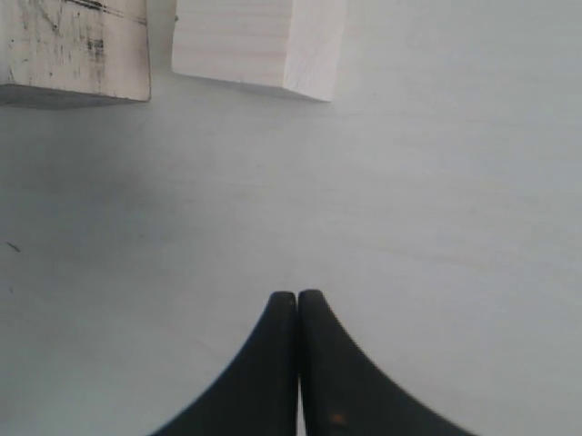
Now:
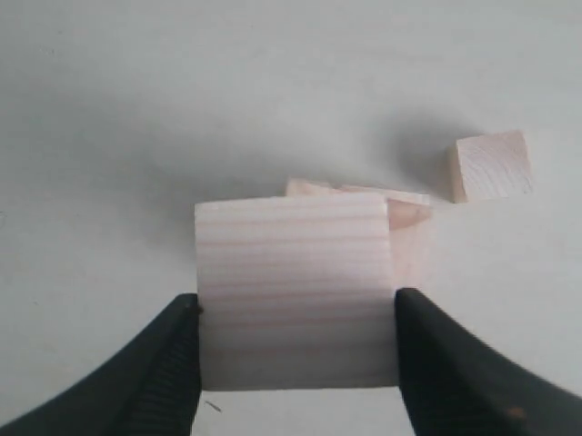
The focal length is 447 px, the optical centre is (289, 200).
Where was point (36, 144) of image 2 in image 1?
out of view
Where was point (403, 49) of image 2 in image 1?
out of view
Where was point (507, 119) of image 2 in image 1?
out of view
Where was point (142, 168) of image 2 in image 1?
out of view
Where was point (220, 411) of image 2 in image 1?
[18, 250]
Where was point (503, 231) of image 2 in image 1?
out of view
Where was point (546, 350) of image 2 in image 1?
[306, 109]
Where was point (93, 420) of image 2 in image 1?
on the gripper
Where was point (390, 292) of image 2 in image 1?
moved
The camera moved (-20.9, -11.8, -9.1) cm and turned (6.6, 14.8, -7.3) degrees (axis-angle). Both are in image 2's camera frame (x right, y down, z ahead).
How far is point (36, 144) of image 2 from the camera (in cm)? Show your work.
Match in image 1: out of view, so can't triangulate
Depth ~ 37.5 cm
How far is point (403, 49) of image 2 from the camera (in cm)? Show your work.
Match in image 1: out of view, so can't triangulate
Depth ~ 32.3 cm
